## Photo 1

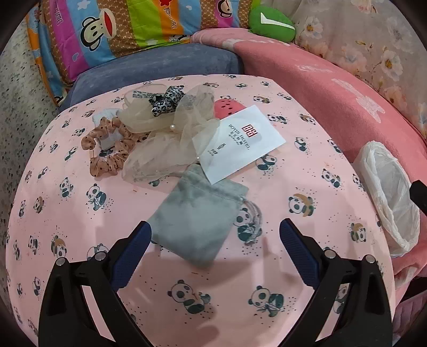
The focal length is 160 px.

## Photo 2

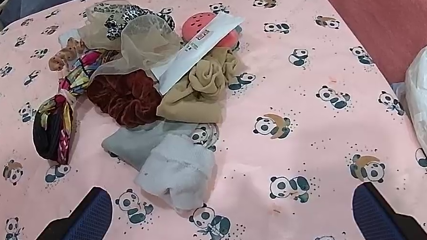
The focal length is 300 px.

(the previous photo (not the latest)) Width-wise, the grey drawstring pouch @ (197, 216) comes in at 7.4 centimeters.
